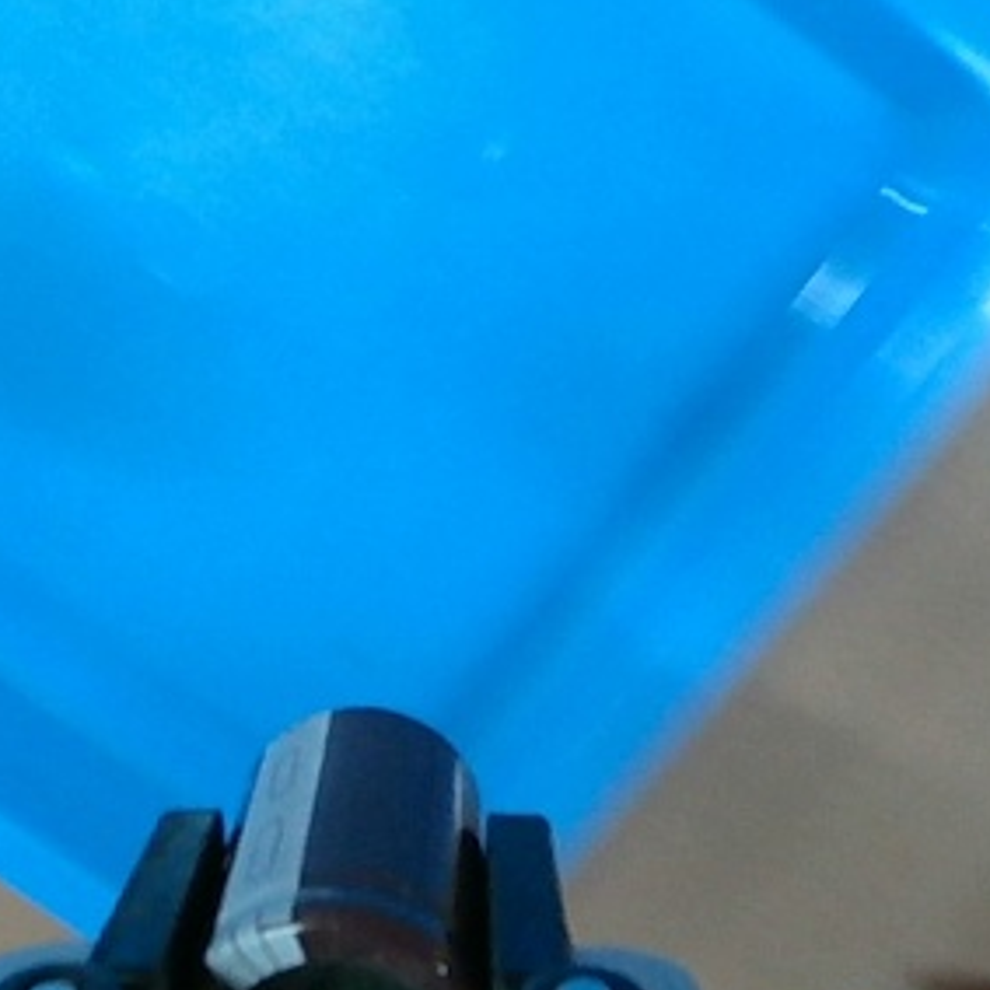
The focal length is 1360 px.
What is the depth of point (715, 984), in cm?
31.9
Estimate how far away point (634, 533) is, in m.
0.29
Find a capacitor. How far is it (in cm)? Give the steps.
Pixel: (344, 921)
Edges: (219, 913), (491, 981)
Apparent size = √((491 - 219)² + (981 - 913)²) = 280 px
Physical size ≈ 2.6 cm
Distance from the camera = focal length · physical size / apparent size = 1360 · 2.6 / 280 = 12.6 cm
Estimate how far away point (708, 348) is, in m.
0.28
